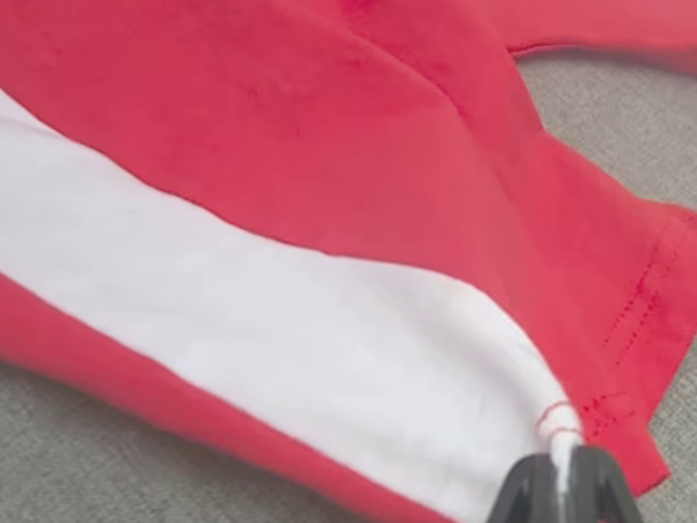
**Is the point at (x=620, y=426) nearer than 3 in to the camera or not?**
no

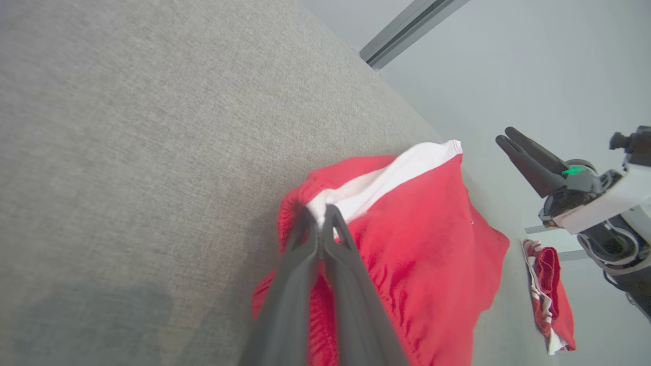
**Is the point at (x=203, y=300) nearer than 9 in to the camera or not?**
yes

